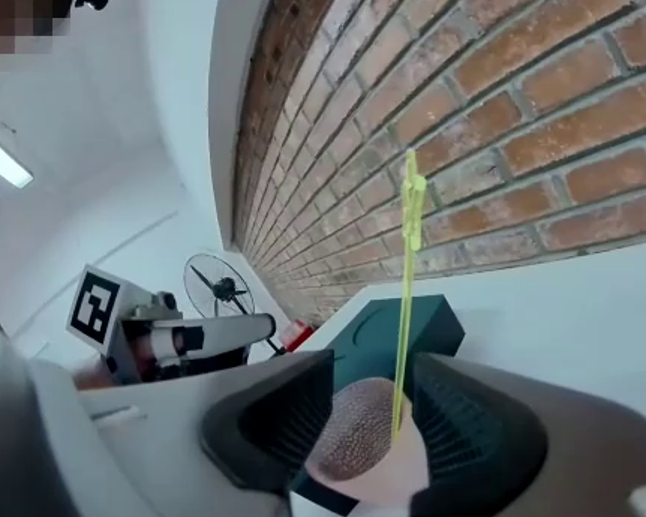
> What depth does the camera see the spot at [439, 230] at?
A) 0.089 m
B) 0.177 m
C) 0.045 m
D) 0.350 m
D
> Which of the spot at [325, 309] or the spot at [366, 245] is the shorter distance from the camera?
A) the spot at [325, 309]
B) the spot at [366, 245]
B
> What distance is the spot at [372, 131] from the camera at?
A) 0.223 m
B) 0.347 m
B
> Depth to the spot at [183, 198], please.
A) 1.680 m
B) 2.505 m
B
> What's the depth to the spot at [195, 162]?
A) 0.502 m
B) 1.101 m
B
